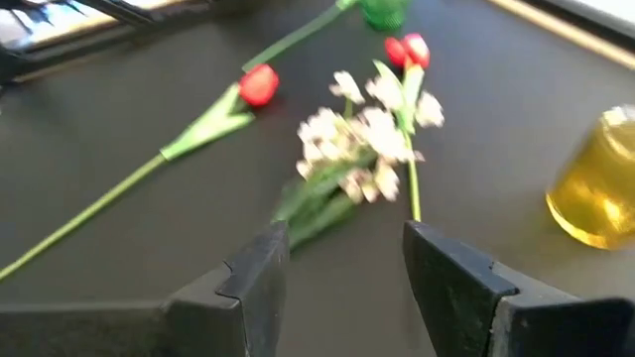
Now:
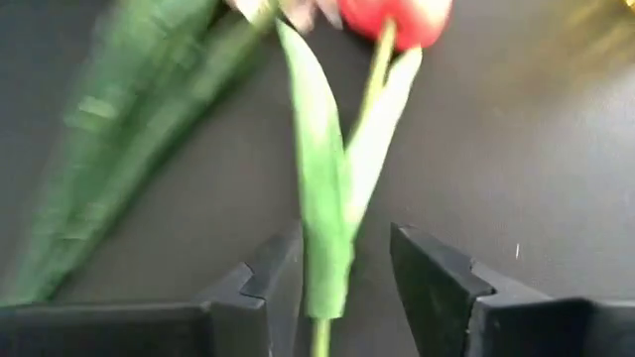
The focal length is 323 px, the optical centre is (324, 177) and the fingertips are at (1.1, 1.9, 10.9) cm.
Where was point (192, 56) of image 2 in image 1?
[319, 207]
